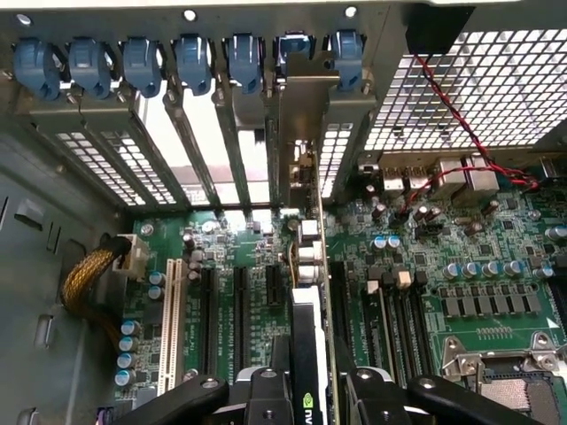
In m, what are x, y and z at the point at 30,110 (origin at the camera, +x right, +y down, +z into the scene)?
(-0.103, -0.043, 0.140)

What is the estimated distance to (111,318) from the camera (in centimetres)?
20.4

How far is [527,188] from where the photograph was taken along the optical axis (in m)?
0.248

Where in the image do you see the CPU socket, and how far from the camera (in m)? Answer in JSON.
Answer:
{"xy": [514, 372], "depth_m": 0.204}

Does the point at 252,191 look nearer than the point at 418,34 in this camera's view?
No

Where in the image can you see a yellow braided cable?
[85, 274]

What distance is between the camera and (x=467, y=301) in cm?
21.7

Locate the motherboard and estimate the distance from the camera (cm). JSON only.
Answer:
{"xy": [416, 257], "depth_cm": 23.0}

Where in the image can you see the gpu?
(309, 341)

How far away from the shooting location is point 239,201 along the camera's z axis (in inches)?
9.25

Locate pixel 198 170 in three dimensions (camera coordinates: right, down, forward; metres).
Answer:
(-0.046, -0.025, 0.192)

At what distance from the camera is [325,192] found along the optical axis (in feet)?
0.740

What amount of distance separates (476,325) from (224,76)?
20.4 centimetres

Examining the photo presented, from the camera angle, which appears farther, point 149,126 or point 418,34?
point 149,126

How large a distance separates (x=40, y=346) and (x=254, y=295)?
11.3cm

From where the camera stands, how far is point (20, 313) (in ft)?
0.468

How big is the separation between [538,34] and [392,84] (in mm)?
58

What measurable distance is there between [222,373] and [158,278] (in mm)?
70

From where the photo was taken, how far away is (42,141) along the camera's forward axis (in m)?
0.156

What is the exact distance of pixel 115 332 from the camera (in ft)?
0.678

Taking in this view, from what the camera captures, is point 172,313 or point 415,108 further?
point 172,313
